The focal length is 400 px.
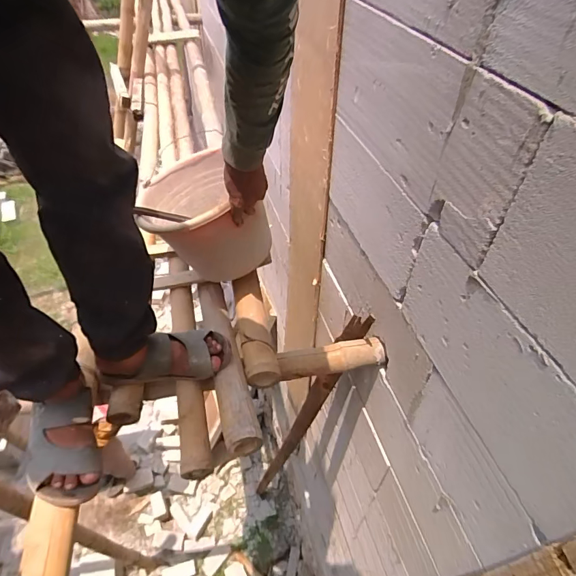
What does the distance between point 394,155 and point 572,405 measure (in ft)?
1.39

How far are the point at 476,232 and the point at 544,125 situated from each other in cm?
13.8

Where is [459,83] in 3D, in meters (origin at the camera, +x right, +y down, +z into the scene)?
(0.199, -0.237, 0.464)

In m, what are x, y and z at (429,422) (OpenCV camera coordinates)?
(0.249, 0.237, 0.696)

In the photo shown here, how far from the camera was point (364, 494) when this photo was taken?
3.748ft

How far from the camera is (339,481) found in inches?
55.91

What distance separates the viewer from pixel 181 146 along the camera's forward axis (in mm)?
1493

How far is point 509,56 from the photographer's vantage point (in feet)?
1.30

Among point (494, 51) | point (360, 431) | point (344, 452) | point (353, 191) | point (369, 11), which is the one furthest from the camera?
point (344, 452)

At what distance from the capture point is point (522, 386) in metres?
0.46

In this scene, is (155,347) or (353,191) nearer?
(155,347)

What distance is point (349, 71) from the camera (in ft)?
2.38

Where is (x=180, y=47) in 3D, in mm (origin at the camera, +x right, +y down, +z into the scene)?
(-570, -1274, 2103)

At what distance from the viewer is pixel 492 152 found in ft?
1.43

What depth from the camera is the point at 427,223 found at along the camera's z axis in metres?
0.59

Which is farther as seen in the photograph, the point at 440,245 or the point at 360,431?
the point at 360,431

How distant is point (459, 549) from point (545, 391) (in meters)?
0.42

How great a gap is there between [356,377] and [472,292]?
561 millimetres

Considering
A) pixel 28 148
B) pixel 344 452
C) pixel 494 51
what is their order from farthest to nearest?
pixel 344 452, pixel 28 148, pixel 494 51

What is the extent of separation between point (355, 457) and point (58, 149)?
1.08 m

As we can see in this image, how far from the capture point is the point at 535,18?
361 millimetres

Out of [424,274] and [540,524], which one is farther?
[424,274]

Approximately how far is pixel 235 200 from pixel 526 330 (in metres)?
0.47
